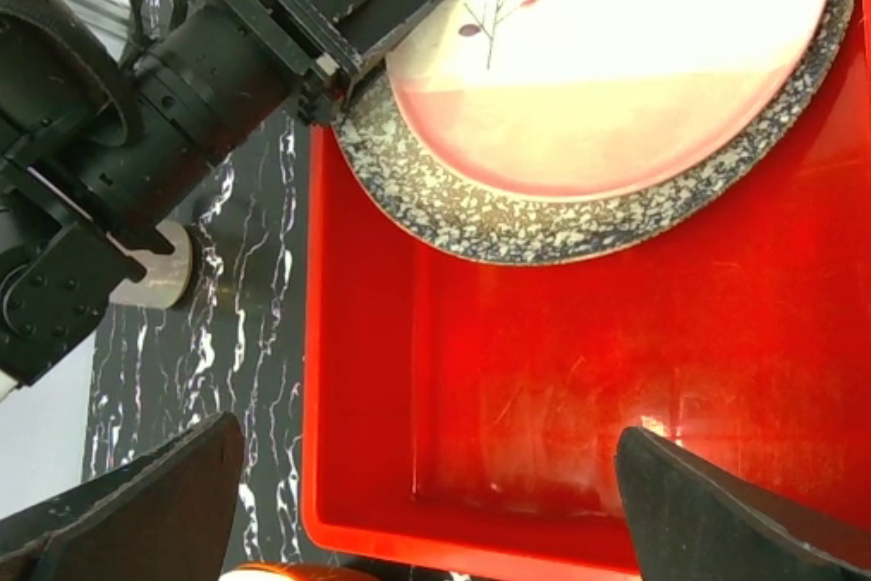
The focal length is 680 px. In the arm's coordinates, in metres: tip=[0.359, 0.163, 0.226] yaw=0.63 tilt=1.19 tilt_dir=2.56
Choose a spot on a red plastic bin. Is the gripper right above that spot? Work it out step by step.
Red plastic bin: pixel (760, 334)
Going straight down, the gripper lands at: (729, 457)
Error right in the picture: about 0.019 m
Error up in the picture: about 0.054 m
Picture right, in the arm's axes = (cos(yaw), sin(yaw)) = (cos(0.63), sin(0.63)) = (0.808, 0.589)
Picture up, in the arm's axes = (-sin(yaw), cos(yaw)) = (-0.589, 0.808)
Move = error right * picture right + error up * picture up = 0.019 * (0.808, 0.589) + 0.054 * (-0.589, 0.808) = (-0.016, 0.055) m
Goal = tip + move = (0.359, 0.163) + (-0.016, 0.055) = (0.343, 0.218) m
Length of the move = sqrt((-0.016)^2 + 0.055^2) = 0.057 m
Lined up (within 0.02 m)? 0.057 >= 0.02, so no
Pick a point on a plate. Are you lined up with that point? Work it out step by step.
Plate: pixel (600, 81)
Going straight down, the gripper lands at: (729, 457)
Error right in the picture: about -0.034 m
Error up in the picture: about 0.183 m
Picture right, in the arm's axes = (cos(yaw), sin(yaw)) = (cos(0.63), sin(0.63)) = (0.808, 0.589)
Picture up, in the arm's axes = (-sin(yaw), cos(yaw)) = (-0.589, 0.808)
Move = error right * picture right + error up * picture up = -0.034 * (0.808, 0.589) + 0.183 * (-0.589, 0.808) = (-0.135, 0.128) m
Goal = tip + move = (0.359, 0.163) + (-0.135, 0.128) = (0.224, 0.291) m
Length of the move = sqrt((-0.135)^2 + 0.128^2) = 0.186 m
Lined up (within 0.02 m)? 0.186 >= 0.02, so no
